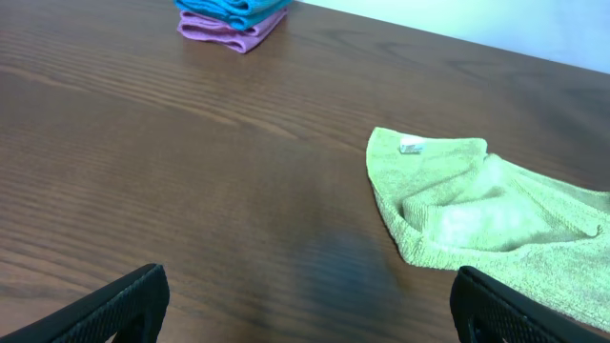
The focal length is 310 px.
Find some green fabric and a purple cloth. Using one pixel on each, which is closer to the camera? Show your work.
Green fabric: pixel (477, 213), depth ≈ 29.1 cm
Purple cloth: pixel (200, 28), depth ≈ 40.6 cm
Depths: 29.1 < 40.6
Closer to the camera: green fabric
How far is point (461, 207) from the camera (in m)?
0.290
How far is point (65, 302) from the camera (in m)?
0.191
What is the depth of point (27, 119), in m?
0.282
